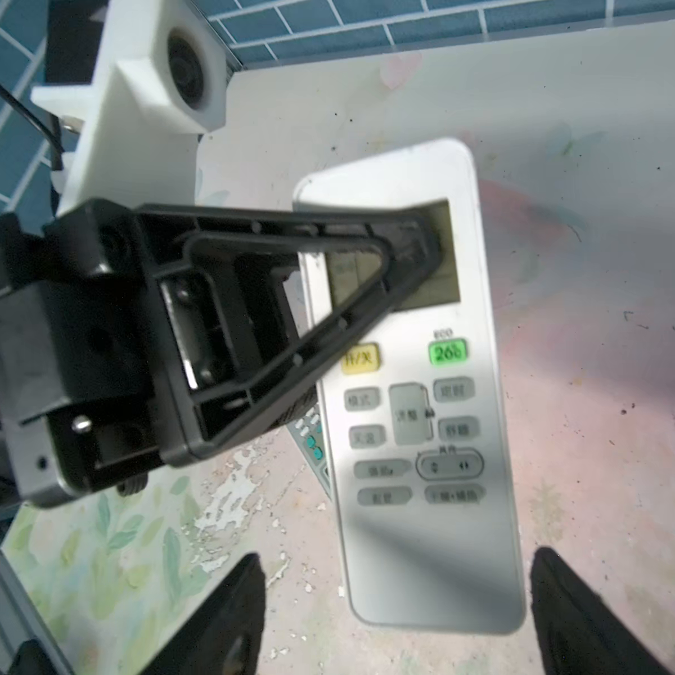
**From the camera, how far is the white remote control at <422, 526>? (in mm) Answer in JSON.**
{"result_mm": 105}

**lateral delta fingertips to the white remote control at <422, 526>
(in mm) Answer in JSON. Positive means right.**
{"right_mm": 9}

